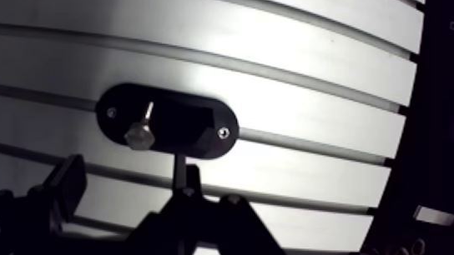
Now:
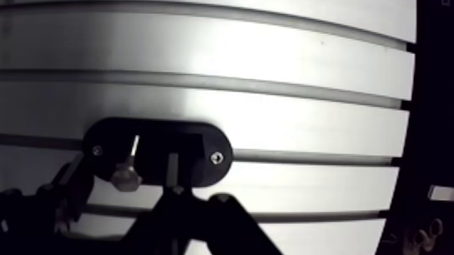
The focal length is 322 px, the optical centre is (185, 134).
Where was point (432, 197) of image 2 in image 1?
[418, 217]
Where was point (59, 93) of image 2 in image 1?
[82, 55]
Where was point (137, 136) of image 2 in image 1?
[151, 102]
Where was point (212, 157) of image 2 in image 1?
[219, 131]
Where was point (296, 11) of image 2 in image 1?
[312, 8]
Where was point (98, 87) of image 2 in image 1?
[120, 53]
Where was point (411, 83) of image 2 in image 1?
[411, 91]
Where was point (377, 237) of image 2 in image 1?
[363, 233]
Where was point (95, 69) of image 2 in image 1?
[119, 36]
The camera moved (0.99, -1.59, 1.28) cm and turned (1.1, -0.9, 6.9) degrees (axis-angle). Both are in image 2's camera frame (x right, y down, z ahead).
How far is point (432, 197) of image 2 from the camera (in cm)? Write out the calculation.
In image 1: (418, 217)
Lens distortion: too large to triangulate
Estimated depth ≈ 129.0 cm
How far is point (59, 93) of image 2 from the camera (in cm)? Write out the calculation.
In image 1: (82, 55)
Lens distortion: too large to triangulate
Estimated depth ≈ 21.5 cm
